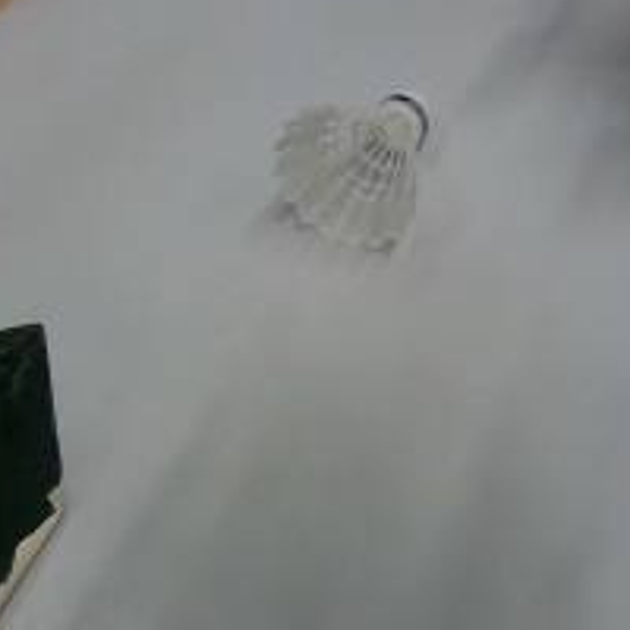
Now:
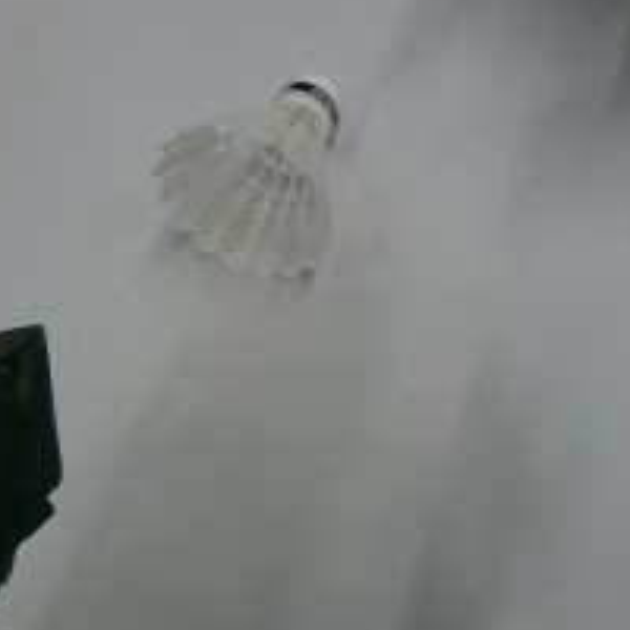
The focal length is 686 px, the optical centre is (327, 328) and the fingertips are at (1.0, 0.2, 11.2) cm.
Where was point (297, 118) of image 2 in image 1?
[396, 117]
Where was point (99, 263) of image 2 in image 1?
[214, 223]
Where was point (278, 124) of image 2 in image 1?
[382, 116]
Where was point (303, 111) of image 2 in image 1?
[400, 115]
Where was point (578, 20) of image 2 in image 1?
out of view
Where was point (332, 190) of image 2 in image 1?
[418, 181]
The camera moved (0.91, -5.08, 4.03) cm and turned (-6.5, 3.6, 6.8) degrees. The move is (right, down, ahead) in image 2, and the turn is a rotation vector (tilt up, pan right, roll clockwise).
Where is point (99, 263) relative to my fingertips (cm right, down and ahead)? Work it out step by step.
In image 1: (214, 223)
Lens distortion: small
Without the rotation = (214, 223) rotated by (6.5, -3.6, -6.8) degrees = (149, 157)
Disparity in y = 157 - 263 = -106 px
Pixels from centre = 157 - 328 = -171 px
Depth = (focal length · move down - pixels from centre · move ahead) / disparity = (686 · (-5.08) - (-171) · 4.03) / (-106) = (-3484.88 - (-689.13)) / (-106) = -2795.75 / (-106) = 26.4 cm
Right of the camera = (x - centre x) · depth / focal length = (99 - 327) · 26.4 / 686 = -8.8 cm
Down from the camera = (y - centre y) · depth / focal length = (263 - 328) · 26.4 / 686 = -2.5 cm
Offset = (right, down, depth) - fingertips = (-8.8, -2.5, 26.4) - (1.0, 0.2, 11.2) = (-9.8, -2.7, 15.2) cm
Is that point where the fingertips would close? no
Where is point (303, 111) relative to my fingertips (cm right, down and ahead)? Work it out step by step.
In image 1: (400, 115)
Lens distortion: small
Without the rotation = (400, 115) rotated by (6.5, -3.6, -6.8) degrees = (327, 22)
Disparity in y = 22 - 111 = -89 px
Pixels from centre = 22 - 328 = -306 px
Depth = (focal length · move down - pixels from centre · move ahead) / disparity = (686 · (-5.08) - (-306) · 4.03) / (-89) = (-3484.88 - (-1233.18)) / (-89) = -2251.7 / (-89) = 25.3 cm
Right of the camera = (x - centre x) · depth / focal length = (303 - 327) · 25.3 / 686 = -0.9 cm
Down from the camera = (y - centre y) · depth / focal length = (111 - 328) · 25.3 / 686 = -8.0 cm
Offset = (right, down, depth) - fingertips = (-0.9, -8.0, 25.3) - (1.0, 0.2, 11.2) = (-1.9, -8.2, 14.1) cm
Is that point where the fingertips would close? no
